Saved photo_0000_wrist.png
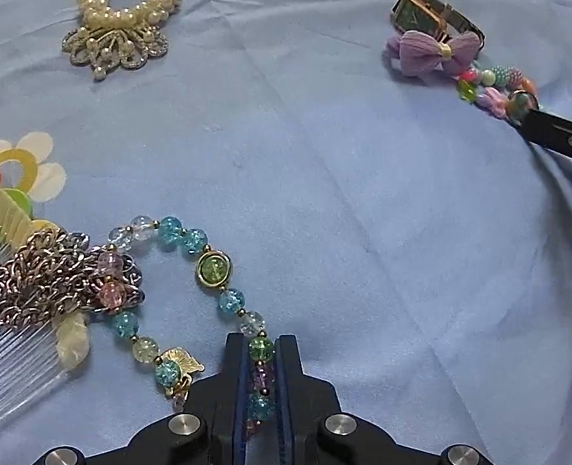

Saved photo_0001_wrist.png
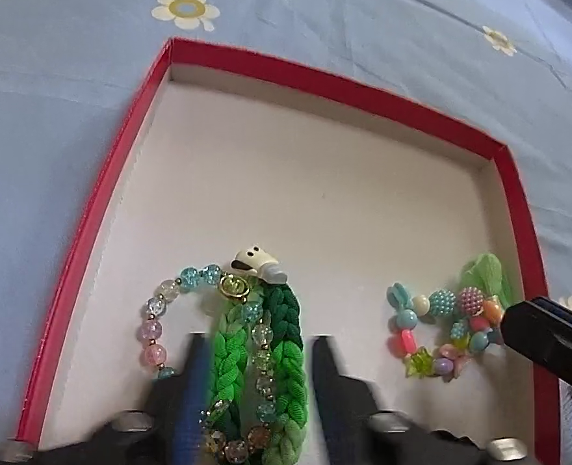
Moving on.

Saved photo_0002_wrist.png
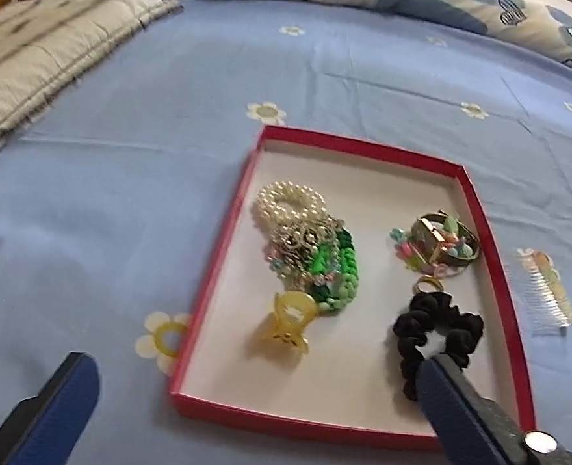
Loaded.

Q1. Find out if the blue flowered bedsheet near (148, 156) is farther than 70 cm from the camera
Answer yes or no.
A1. No.

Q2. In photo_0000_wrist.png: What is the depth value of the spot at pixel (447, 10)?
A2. About 23.3 cm from the camera.

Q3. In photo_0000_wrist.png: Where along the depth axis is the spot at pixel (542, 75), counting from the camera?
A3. The depth is 23.6 cm.

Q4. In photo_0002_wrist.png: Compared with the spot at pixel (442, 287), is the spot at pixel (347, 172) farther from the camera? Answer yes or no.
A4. Yes.

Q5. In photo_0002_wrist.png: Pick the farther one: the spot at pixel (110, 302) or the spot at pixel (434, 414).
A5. It's the spot at pixel (110, 302).

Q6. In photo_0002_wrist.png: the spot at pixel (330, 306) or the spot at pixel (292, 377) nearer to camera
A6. It's the spot at pixel (292, 377).

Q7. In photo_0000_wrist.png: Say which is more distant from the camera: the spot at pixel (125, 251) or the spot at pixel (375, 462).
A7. The spot at pixel (125, 251) is more distant.

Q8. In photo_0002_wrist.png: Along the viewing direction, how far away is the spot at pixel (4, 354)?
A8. Depth: 20.5 cm.

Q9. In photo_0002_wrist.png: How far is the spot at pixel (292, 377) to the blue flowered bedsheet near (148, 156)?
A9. About 25.9 cm apart.

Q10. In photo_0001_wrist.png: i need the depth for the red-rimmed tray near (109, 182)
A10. About 14.6 cm.

